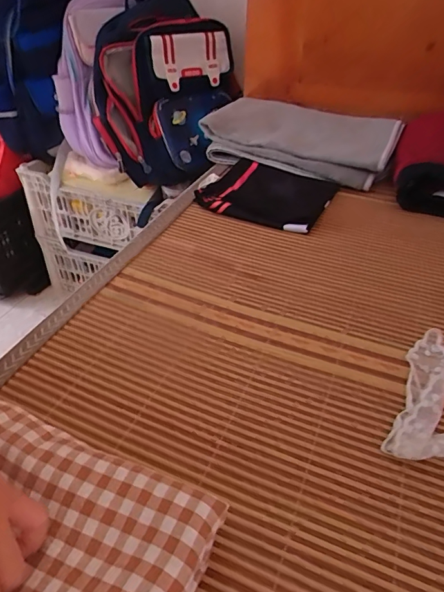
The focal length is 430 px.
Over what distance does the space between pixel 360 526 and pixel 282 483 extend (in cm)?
6.3

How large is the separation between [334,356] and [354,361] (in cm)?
2.1

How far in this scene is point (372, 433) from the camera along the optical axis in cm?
37.6

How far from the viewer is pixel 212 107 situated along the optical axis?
1.020 metres

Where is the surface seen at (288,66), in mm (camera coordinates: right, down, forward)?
(147, -505, 942)

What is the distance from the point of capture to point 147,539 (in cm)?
26.4

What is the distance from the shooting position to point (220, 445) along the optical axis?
0.365m

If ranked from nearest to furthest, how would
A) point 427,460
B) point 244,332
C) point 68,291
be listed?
point 427,460
point 244,332
point 68,291

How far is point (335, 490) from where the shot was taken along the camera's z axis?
13.24 inches

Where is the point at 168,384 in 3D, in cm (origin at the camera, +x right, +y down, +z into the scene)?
(-5.1, 8.6, 41.4)

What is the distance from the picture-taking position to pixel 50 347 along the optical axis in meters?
0.442

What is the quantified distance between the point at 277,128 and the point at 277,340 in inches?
22.10

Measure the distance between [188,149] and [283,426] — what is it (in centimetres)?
76.6

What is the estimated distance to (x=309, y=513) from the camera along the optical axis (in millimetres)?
323

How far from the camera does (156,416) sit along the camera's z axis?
15.20 inches

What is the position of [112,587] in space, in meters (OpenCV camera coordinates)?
(-0.062, 0.165, 0.241)

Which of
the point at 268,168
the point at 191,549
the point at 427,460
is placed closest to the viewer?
the point at 191,549

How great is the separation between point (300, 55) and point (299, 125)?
0.204 m

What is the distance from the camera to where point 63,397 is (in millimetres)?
396

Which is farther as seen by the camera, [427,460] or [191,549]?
[427,460]

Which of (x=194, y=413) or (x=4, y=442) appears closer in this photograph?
(x=4, y=442)

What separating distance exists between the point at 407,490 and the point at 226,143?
2.213 feet

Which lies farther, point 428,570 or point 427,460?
point 427,460
